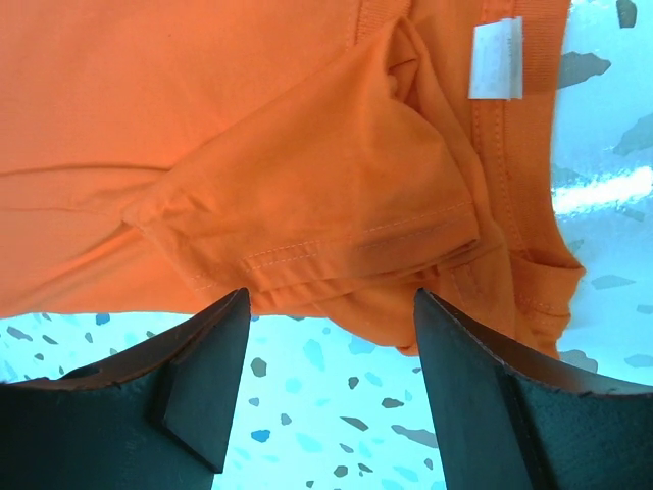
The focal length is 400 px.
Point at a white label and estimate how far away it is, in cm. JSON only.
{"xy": [497, 55], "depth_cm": 15.3}
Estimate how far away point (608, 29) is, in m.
0.139
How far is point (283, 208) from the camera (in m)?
0.194
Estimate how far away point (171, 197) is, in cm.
20.7
